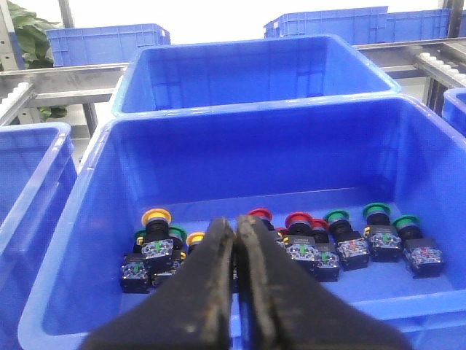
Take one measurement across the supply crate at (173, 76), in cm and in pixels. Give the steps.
Physical size ≈ 42.8 cm
Edges: (120, 84), (369, 60)
Apparent size = √((369 − 120)² + (84 − 60)²) = 250 px
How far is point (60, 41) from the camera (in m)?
1.414
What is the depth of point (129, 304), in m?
0.437
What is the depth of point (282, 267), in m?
0.080
